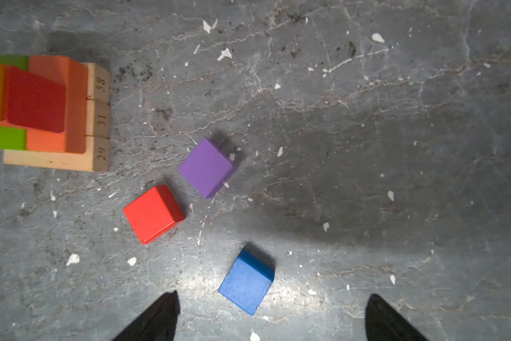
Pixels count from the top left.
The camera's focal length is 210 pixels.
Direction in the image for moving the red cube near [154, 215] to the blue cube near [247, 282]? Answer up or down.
down
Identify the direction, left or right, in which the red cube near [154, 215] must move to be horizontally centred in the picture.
right
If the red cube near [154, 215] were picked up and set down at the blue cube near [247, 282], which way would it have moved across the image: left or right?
right
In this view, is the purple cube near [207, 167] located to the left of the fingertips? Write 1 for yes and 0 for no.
1
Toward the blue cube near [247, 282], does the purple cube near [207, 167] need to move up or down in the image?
down
